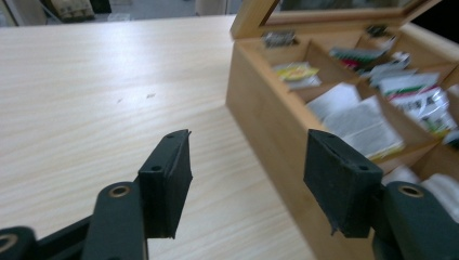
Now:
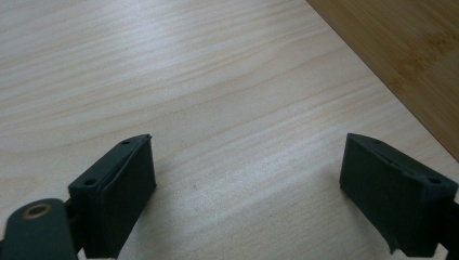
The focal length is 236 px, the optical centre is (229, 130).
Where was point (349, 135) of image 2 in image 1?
on the gripper
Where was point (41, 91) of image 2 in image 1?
[33, 207]
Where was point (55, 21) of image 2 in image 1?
[55, 143]
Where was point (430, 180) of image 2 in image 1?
on the gripper
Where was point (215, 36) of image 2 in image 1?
hidden
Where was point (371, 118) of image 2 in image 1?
[277, 241]
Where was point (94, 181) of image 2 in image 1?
on the gripper
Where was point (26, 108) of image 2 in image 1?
[17, 223]
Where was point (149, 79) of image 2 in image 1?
hidden
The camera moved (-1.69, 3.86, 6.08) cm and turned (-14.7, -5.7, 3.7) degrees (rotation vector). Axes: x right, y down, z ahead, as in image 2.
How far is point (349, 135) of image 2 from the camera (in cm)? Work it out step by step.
Same point in image 1: it moves with the camera, so can't triangulate
Estimated depth ≈ 8.8 cm
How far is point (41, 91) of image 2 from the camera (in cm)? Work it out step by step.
Same point in image 1: (33, 207)
Lens distortion: small
With the camera's turn undone = (33, 207) rotated by (14.7, 5.7, -3.7) degrees = (81, 151)
Disparity in y = 151 − 91 = 60 px
Pixels from centre = 151 − 130 = 21 px
Depth = (focal length × move down − pixels from centre × move ahead) ÷ disparity = (236 × 3.86 − 21 × 6.08) ÷ 60 = (910.96 − 127.68) ÷ 60 = 783.28 ÷ 60 = 13.1 cm
